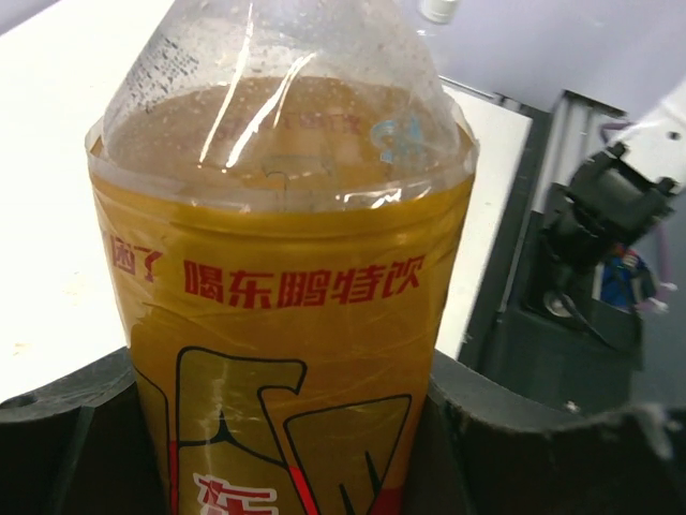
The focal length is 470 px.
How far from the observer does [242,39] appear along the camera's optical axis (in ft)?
0.23

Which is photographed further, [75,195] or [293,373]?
[75,195]

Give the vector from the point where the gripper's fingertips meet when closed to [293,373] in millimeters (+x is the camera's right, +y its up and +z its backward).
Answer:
(10, 1, 79)

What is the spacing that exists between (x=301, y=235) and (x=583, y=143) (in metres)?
0.71

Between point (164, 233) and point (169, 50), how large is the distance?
0.102ft

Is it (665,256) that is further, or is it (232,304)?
(665,256)

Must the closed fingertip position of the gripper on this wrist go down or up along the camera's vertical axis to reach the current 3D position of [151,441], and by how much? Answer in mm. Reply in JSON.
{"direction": "down", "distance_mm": 19}

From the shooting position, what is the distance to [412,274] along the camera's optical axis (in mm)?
69

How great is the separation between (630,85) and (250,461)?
77.6 centimetres

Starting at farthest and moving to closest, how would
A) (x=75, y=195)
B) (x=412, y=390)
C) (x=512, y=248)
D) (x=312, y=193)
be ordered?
(x=512, y=248) > (x=75, y=195) > (x=412, y=390) > (x=312, y=193)

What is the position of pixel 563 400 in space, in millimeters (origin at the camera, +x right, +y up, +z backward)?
(202, -132, -441)

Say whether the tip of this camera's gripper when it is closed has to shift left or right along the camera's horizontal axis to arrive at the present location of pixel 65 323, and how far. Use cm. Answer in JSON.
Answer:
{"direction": "left", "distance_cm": 23.3}

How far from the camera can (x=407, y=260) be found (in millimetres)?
67

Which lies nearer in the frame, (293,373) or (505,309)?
(293,373)

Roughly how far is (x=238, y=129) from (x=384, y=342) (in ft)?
0.12

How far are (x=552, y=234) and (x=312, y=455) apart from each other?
50.0 cm

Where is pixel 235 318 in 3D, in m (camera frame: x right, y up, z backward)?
(-0.015, -0.009, -0.064)

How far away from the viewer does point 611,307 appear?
0.51 metres

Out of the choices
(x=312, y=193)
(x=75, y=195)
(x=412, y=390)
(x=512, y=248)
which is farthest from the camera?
(x=512, y=248)

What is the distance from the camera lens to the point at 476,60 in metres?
0.72

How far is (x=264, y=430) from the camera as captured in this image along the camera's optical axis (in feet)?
0.24

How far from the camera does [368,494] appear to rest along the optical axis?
3.44 inches

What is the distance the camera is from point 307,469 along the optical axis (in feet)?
0.26

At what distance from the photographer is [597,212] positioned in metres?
0.44

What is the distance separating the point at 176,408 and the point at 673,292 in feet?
2.00

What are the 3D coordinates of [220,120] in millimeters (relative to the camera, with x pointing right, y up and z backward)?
(-17, 19, -63)

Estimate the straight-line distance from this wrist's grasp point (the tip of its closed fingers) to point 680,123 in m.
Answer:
0.38
